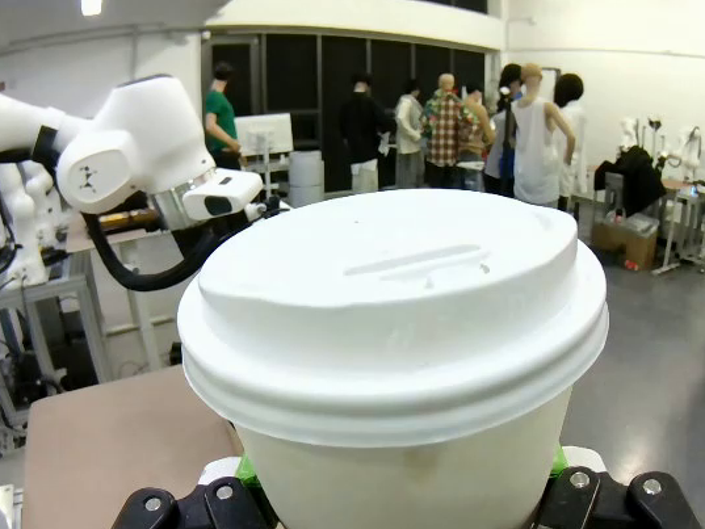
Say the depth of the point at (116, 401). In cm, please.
Around 79.4 cm
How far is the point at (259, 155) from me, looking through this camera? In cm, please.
Around 516.9 cm
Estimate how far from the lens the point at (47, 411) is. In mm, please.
Around 749 mm
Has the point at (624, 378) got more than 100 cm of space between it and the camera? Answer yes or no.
Yes
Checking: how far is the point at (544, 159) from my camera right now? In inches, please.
Around 116.5 in
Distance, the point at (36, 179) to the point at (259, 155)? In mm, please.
Around 3009 mm
